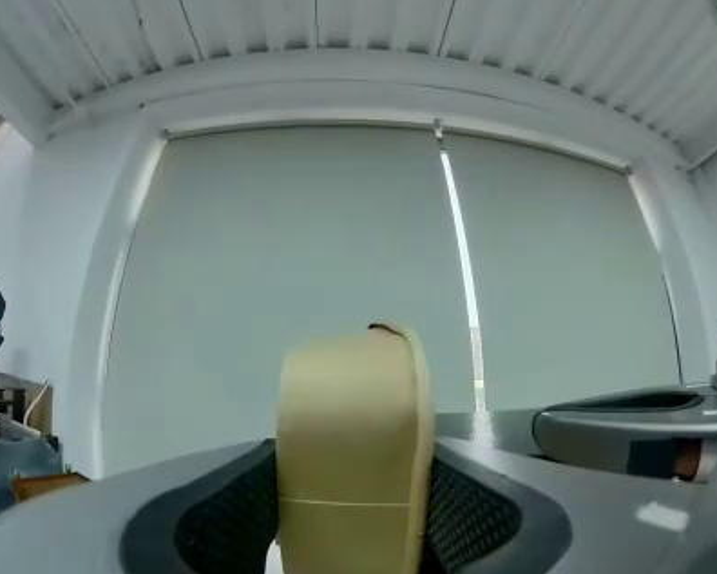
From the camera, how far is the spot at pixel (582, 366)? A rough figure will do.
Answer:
Depth: 4 feet.
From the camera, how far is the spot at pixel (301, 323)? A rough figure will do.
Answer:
Approximately 4 feet.
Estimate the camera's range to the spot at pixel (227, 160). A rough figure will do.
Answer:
5 feet, roughly.
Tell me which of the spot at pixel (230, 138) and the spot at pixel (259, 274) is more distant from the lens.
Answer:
The spot at pixel (230, 138).
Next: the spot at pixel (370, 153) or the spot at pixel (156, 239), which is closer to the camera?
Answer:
The spot at pixel (156, 239) is closer to the camera.
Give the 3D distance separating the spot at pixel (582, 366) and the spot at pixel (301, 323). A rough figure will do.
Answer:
Approximately 5 feet.
